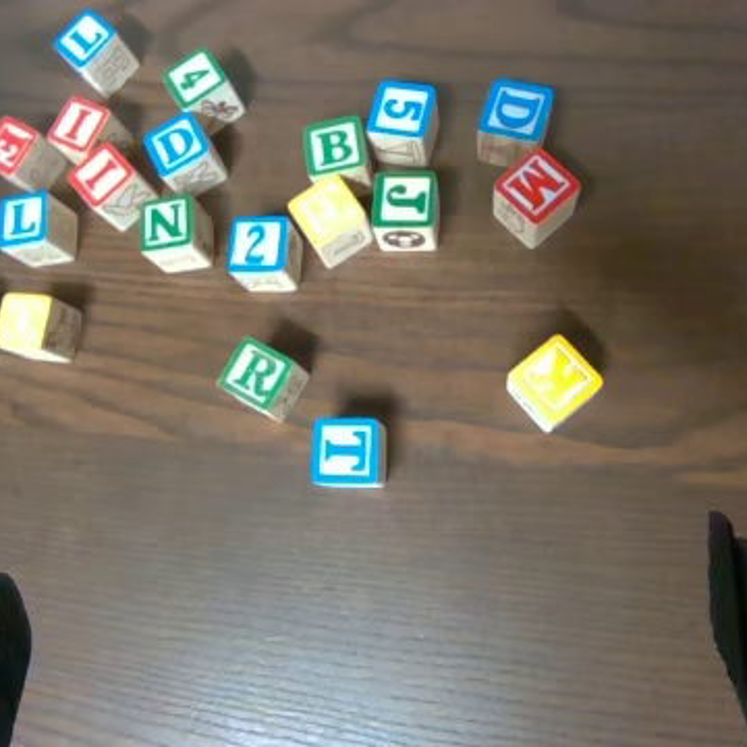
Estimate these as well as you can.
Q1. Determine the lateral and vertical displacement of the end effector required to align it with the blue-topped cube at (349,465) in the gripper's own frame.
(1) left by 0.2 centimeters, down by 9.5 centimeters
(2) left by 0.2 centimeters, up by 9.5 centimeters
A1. (1) left by 0.2 centimeters, down by 9.5 centimeters

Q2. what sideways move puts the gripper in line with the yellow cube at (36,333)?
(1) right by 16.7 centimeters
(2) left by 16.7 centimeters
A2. (2) left by 16.7 centimeters

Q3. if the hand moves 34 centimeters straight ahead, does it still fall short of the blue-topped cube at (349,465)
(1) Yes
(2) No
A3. (2) No

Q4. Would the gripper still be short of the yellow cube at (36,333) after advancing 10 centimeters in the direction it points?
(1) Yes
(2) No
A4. (1) Yes

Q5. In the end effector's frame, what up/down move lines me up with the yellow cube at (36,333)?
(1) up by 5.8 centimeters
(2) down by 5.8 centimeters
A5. (2) down by 5.8 centimeters

